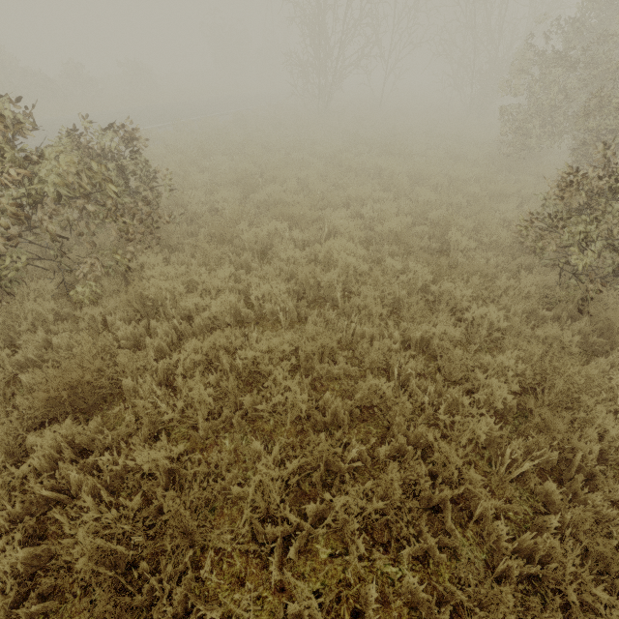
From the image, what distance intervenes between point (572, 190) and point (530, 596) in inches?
183

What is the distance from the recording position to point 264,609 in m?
2.32

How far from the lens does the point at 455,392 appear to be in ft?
11.4

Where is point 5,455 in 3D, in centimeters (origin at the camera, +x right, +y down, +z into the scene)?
(-293, 140, 298)

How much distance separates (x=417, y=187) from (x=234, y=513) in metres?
8.98

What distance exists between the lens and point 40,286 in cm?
506

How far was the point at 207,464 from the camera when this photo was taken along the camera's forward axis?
3139 mm

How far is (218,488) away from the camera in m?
2.79

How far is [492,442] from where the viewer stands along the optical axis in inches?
127

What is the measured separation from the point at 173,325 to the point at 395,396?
123 inches

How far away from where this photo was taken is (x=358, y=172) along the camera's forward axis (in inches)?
408

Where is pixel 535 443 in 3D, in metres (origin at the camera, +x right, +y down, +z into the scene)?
(2.23, 1.32, 3.05)

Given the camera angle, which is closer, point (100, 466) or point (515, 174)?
point (100, 466)

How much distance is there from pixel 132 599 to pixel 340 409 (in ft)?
7.24

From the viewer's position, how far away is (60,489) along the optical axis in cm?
285

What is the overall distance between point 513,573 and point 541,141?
12.5 meters

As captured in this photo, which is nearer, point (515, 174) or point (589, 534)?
point (589, 534)

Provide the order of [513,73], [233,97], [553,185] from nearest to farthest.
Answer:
[553,185]
[513,73]
[233,97]

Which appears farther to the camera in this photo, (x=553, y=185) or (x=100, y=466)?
(x=553, y=185)

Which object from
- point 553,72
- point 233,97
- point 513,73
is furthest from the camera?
point 233,97

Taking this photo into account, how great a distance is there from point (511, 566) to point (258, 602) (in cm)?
194

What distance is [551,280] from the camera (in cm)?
524

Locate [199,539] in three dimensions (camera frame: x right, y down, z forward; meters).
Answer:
(-0.91, 1.91, 2.57)
